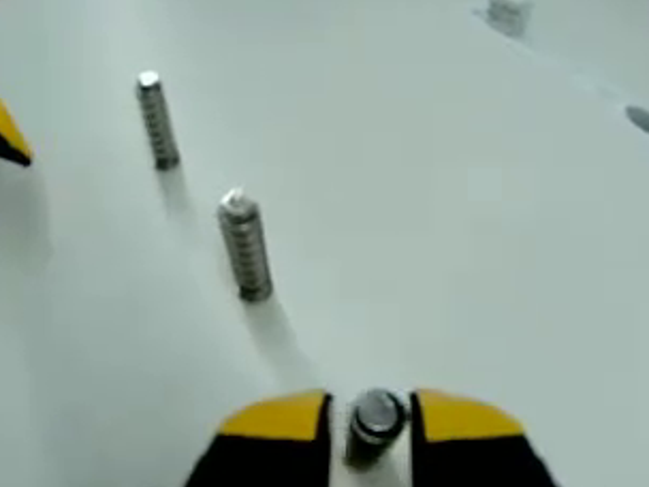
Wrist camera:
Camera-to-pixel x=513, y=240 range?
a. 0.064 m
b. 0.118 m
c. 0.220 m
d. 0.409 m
c. 0.220 m
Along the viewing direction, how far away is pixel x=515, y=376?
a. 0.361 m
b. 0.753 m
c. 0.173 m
c. 0.173 m
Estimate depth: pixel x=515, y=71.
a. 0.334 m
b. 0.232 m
a. 0.334 m
